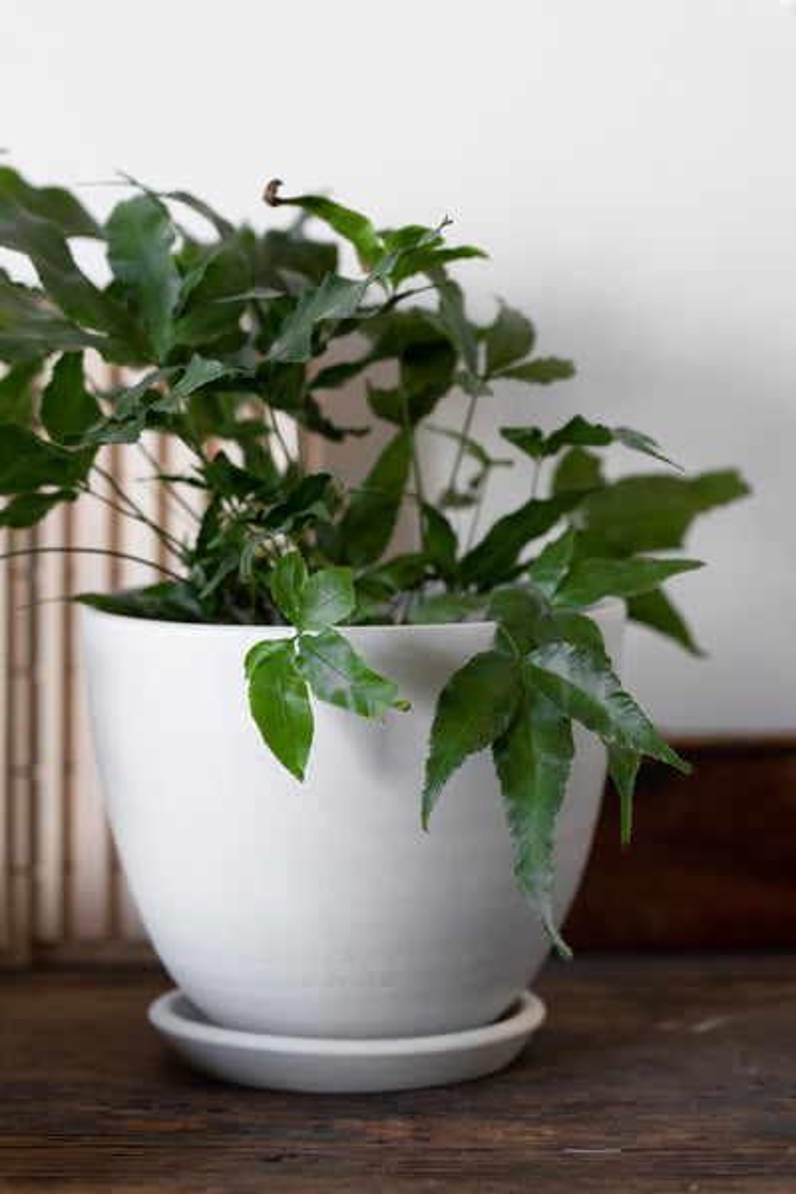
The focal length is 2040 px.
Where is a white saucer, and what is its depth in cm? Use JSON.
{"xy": [345, 1055], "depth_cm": 75.7}
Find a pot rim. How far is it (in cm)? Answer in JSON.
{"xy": [343, 627], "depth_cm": 72.6}
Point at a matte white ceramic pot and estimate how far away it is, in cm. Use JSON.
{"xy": [317, 844], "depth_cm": 73.3}
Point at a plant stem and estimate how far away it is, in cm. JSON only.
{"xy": [462, 444], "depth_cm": 83.0}
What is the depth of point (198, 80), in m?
0.949
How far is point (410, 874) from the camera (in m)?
0.739
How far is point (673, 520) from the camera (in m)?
0.862
